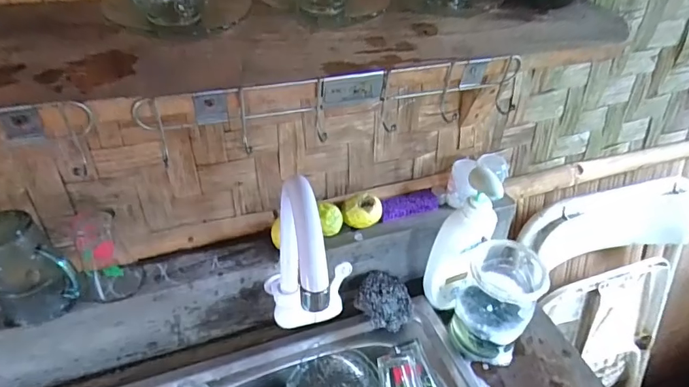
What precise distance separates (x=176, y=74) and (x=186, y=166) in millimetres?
254

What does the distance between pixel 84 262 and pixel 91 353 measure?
0.137m

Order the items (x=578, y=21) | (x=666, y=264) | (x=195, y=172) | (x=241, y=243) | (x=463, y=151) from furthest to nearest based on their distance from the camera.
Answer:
(x=666, y=264) → (x=463, y=151) → (x=241, y=243) → (x=195, y=172) → (x=578, y=21)

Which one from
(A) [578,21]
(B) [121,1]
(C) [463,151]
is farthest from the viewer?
(C) [463,151]

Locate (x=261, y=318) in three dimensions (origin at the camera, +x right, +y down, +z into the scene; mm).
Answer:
(-123, 184, 673)

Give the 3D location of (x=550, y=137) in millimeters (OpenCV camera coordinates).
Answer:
(369, -100, 819)

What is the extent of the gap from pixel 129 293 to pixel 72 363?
126 mm

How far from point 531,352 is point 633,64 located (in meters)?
0.538

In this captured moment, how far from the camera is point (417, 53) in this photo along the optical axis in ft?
1.427

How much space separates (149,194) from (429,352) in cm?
44.8

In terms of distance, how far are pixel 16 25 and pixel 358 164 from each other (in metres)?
0.440

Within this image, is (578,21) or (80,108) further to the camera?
(578,21)

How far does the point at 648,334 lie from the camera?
1.069 meters

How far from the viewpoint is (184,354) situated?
2.136 ft

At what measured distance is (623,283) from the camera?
917mm

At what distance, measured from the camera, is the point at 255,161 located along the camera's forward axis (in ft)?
2.096

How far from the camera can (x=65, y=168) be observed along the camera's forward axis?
551 millimetres

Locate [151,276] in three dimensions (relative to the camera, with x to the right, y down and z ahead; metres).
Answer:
(-0.257, 0.111, 0.606)

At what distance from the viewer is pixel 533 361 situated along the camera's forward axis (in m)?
0.660

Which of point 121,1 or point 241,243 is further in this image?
point 241,243

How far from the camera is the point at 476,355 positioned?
65.2 cm

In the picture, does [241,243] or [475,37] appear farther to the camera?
[241,243]

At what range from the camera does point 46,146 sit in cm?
53.0
